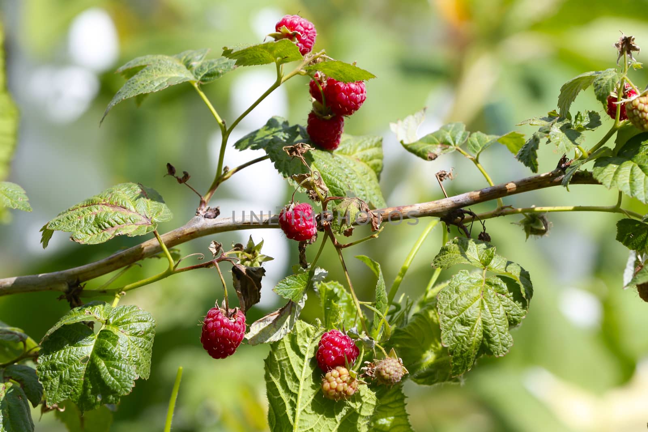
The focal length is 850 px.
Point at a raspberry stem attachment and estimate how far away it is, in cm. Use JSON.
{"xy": [223, 288], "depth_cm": 31.3}
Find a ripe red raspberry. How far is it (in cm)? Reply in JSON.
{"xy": [222, 332], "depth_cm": 31.5}
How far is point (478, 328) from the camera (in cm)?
30.2
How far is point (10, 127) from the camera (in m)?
0.45
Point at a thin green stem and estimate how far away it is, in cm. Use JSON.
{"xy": [350, 286], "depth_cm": 31.1}
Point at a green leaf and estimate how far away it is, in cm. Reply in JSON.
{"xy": [330, 165], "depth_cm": 34.3}
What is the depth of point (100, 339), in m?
0.31
